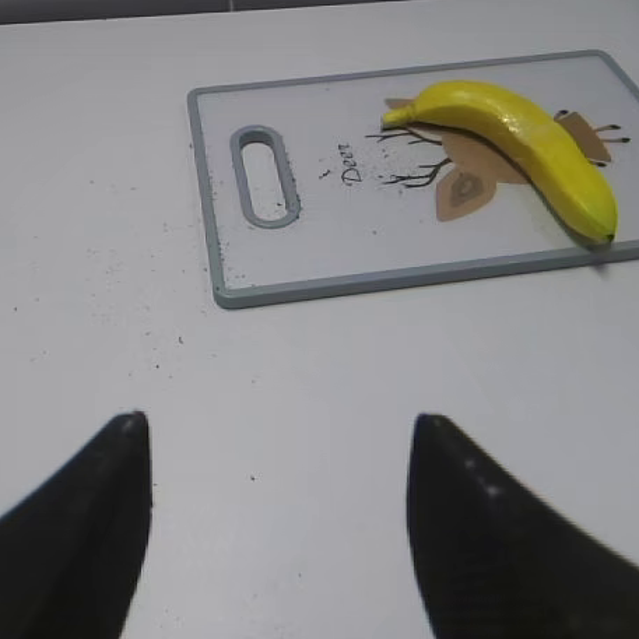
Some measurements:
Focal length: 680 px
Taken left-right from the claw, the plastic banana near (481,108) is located 0.15 meters right.
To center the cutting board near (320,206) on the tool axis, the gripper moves 0.03 meters right and 0.04 meters down.
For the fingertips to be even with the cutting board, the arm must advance 0.36 meters.
